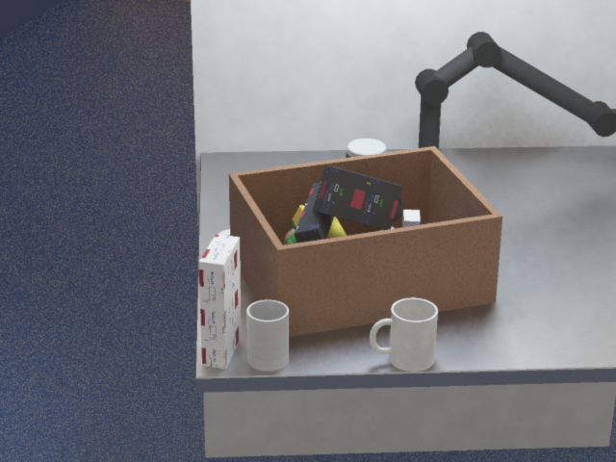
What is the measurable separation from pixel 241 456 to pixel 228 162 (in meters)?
0.81

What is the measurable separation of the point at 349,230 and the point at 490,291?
32.8 cm

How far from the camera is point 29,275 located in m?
4.20

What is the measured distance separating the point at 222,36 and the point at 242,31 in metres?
0.04

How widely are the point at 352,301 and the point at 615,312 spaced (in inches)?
18.28

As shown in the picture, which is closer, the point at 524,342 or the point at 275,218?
the point at 524,342

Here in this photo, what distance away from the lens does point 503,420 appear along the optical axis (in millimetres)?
3430

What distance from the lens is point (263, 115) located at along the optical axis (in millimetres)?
3023

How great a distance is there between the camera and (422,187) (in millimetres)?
2702

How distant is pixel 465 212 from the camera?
8.381 ft

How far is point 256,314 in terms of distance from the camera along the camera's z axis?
2.33 m

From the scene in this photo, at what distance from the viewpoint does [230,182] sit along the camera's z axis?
2.57m

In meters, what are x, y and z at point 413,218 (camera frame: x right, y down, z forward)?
(0.187, -0.021, 2.545)

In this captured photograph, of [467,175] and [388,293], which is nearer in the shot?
[388,293]

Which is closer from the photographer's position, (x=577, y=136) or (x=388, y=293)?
(x=388, y=293)

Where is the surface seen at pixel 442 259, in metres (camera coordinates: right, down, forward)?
(0.228, 0.048, 2.433)

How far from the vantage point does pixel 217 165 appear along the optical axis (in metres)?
3.00

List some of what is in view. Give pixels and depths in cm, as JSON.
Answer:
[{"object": "mug", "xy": [268, 335], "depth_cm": 228.2}]
